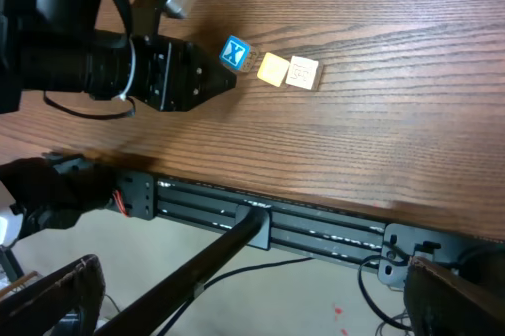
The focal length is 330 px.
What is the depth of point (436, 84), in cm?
32.3
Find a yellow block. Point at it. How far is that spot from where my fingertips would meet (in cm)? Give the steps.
Where the fingertips would meet: at (251, 273), depth ~ 9.5 cm
Yellow block: at (271, 74), depth ~ 36.1 cm
Forward = object depth - fingertip depth = 36.1 - 9.5 = 26.6 cm
Right of the fingertips ~ 2.2 cm
Down from the fingertips ~ -12.4 cm
Straight-line distance = sqrt(forward**2 + right**2 + down**2) = sqrt(26.6**2 + 2.2**2 + (-12.4)**2) = 29.4 cm
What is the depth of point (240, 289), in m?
1.46
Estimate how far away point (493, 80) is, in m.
0.30
